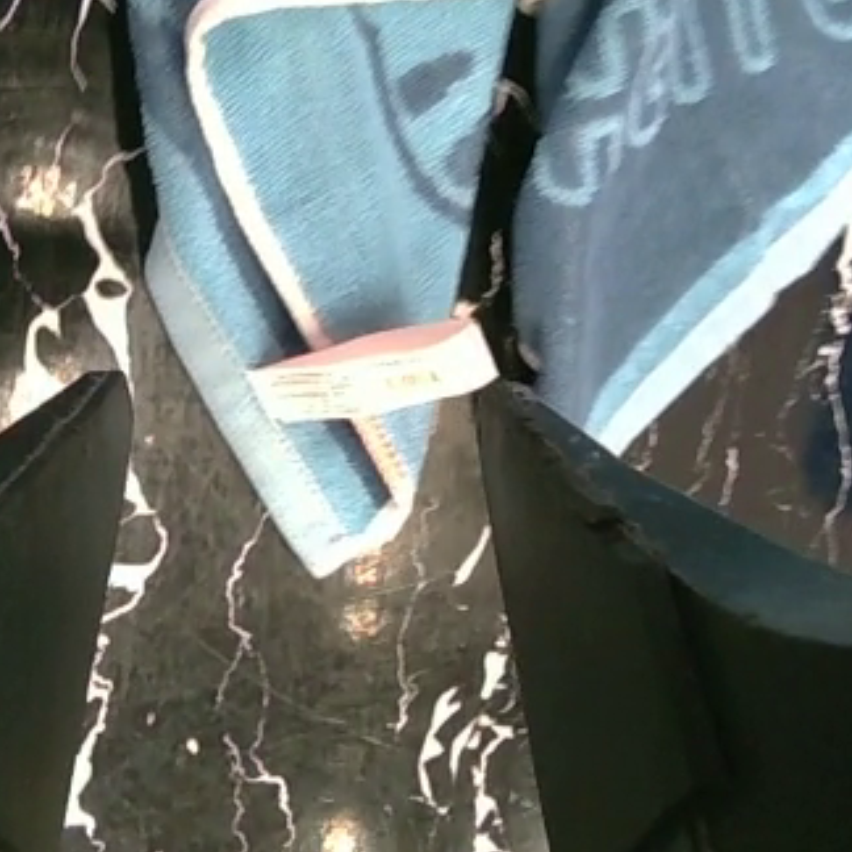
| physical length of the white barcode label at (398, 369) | 5.5 cm |
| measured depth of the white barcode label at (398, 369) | 22.9 cm |
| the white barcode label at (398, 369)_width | 1.8 cm |
